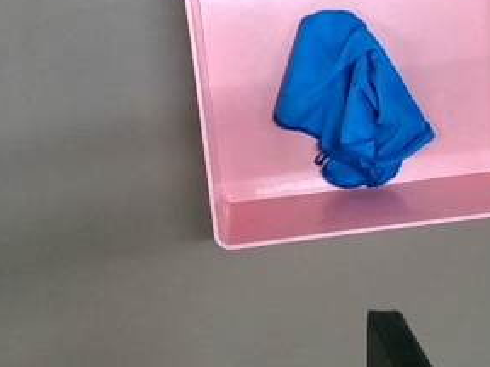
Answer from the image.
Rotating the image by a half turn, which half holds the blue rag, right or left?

left

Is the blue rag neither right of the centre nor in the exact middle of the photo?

no

